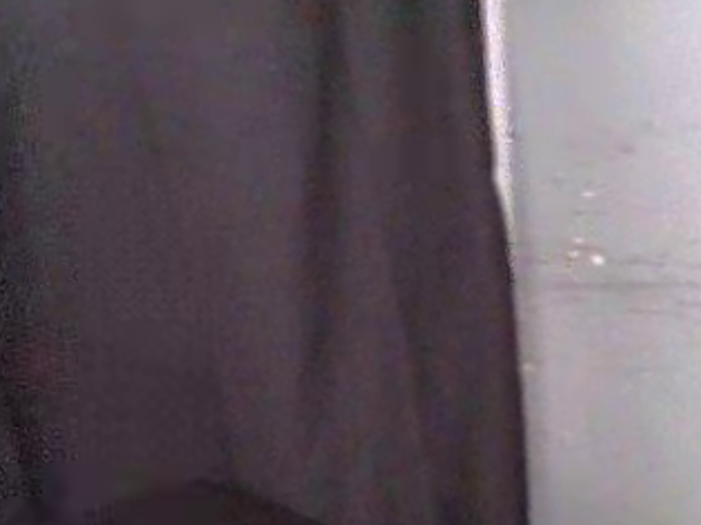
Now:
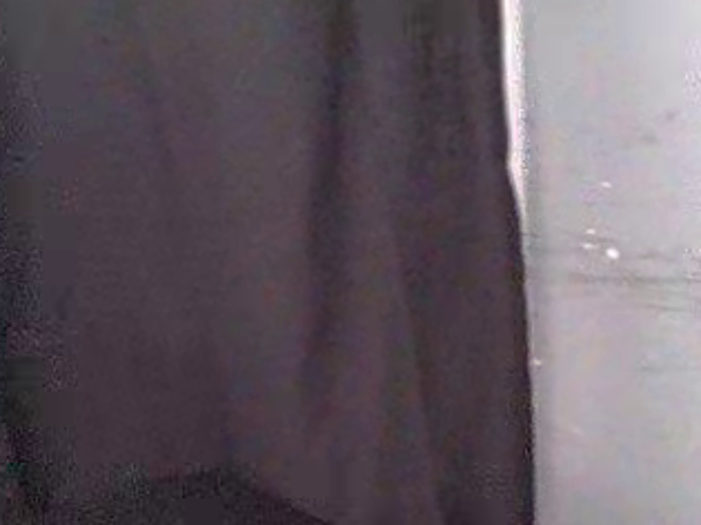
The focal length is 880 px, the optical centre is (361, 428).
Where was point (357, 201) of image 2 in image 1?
[350, 212]
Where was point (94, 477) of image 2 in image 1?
[97, 484]
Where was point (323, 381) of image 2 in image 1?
[320, 388]
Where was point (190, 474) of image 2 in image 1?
[191, 481]
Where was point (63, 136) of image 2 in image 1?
[65, 152]
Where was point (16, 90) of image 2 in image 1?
[20, 108]
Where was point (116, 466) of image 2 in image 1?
[119, 473]
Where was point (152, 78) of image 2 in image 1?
[151, 96]
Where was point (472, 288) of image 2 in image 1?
[464, 294]
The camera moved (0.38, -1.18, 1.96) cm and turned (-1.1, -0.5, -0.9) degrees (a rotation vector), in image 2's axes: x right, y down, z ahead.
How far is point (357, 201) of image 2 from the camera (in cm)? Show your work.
In image 1: (350, 212)
Lens distortion: small
Without the rotation = (350, 212) rotated by (1.1, 0.5, 0.9) degrees = (361, 194)
Shift in y = 194 - 201 = -7 px, too small to triangulate
Depth ~ 82.2 cm
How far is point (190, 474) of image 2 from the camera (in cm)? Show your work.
In image 1: (191, 481)
Lens distortion: small
Without the rotation = (191, 481) rotated by (1.1, 0.5, 0.9) degrees = (198, 461)
Shift in y = 461 - 474 = -13 px
Pixels from centre = 461 - 428 = 33 px
Depth = (focal length * move down - pixels from centre * move ahead) / shift = (880 * (-1.18) - 33 * 1.96) / (-13) = (-1038.4 - 64.68) / (-13) = -1103.08 / (-13) = 84.9 cm
